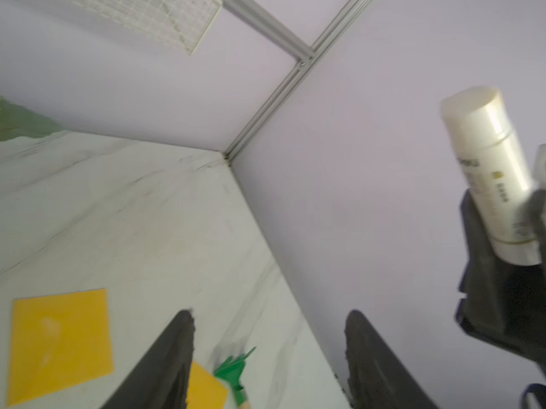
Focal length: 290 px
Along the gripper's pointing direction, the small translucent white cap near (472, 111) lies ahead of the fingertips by 5.4 cm.
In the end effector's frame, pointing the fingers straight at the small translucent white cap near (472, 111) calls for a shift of 8.4 cm to the right and 5.3 cm up.
